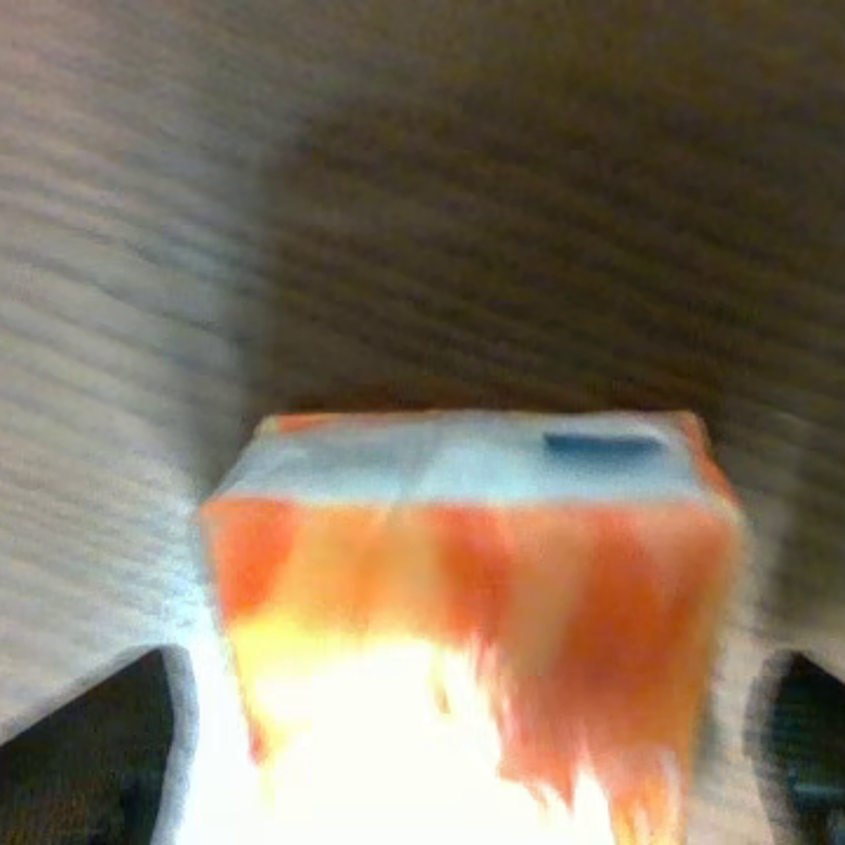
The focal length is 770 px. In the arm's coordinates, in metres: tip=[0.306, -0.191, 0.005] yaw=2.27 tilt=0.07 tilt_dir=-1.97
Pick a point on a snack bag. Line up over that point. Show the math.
Snack bag: at (475, 562)
Spot straight below the gripper: (459, 693)
Error right in the picture ≈ 0.001 m
Error up in the picture ≈ 0.028 m
Picture right, in the arm's axes = (cos(yaw), sin(yaw)) = (cos(2.27), sin(2.27)) = (-0.644, 0.765)
Picture up, in the arm's axes = (-sin(yaw), cos(yaw)) = (-0.765, -0.644)
Move = error right × picture right + error up × picture up = 0.001 × (-0.644, 0.765) + 0.028 × (-0.765, -0.644) = (-0.022, -0.017) m
Goal = tip + move = (0.306, -0.191) + (-0.022, -0.017) = (0.284, -0.208) m
Distance to move = √((-0.022)² + (-0.017)²) = 0.028 m
Lined up before moving (within 0.02 m)? 0.028 ≥ 0.02, so no
